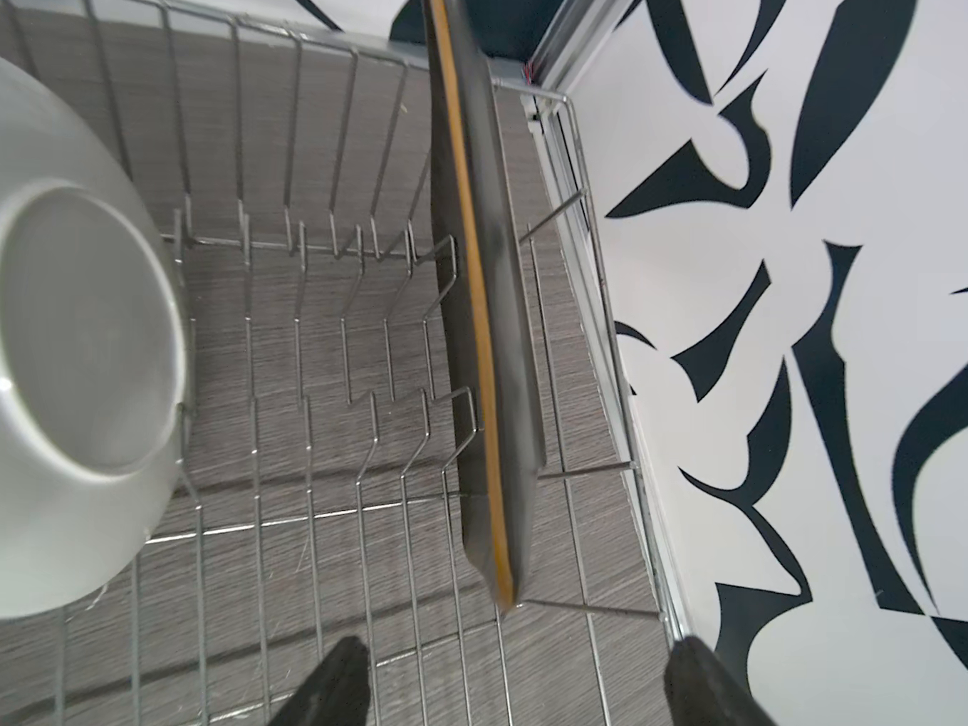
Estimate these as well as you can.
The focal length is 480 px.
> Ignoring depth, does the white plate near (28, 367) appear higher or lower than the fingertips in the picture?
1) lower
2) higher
2
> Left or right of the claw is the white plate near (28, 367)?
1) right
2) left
2
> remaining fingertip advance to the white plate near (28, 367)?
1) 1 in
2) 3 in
2
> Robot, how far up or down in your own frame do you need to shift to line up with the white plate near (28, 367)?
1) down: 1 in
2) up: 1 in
2
